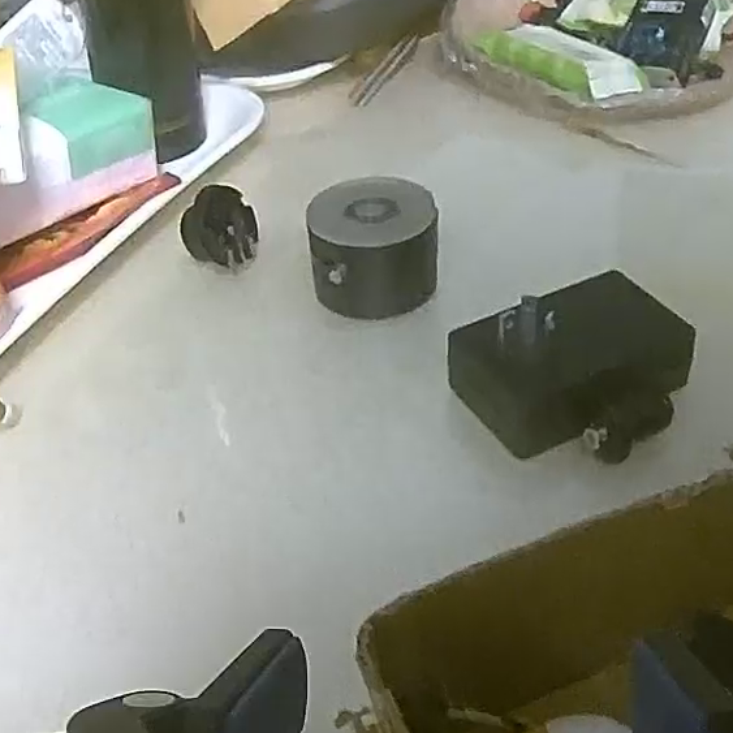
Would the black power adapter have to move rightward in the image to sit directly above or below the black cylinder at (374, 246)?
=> no
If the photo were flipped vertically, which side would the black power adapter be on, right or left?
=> right
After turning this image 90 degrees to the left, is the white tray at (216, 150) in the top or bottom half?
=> bottom
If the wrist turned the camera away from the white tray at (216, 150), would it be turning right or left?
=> right
